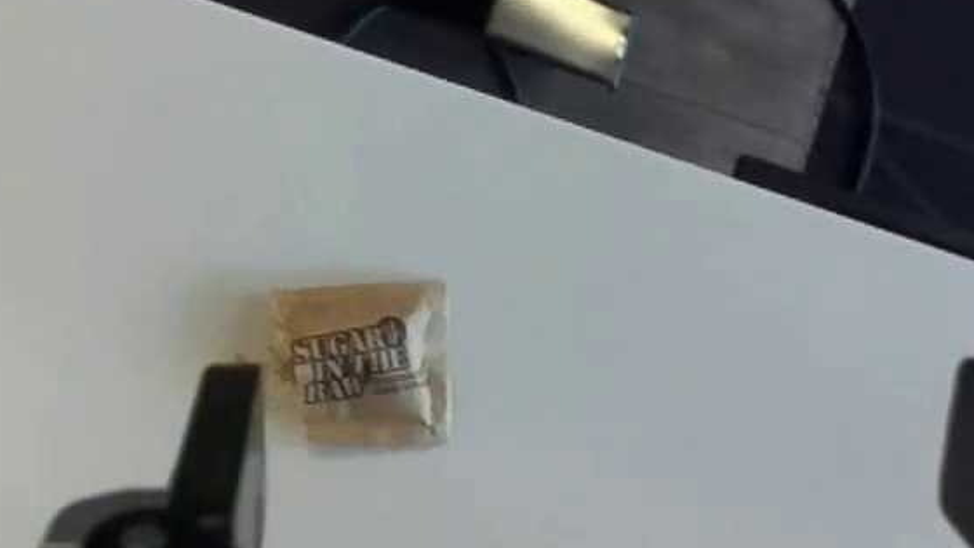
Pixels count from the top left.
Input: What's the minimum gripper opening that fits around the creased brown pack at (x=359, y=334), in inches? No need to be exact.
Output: Something like 2 inches.
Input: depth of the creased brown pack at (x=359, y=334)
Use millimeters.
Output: About 379 millimeters from the camera.
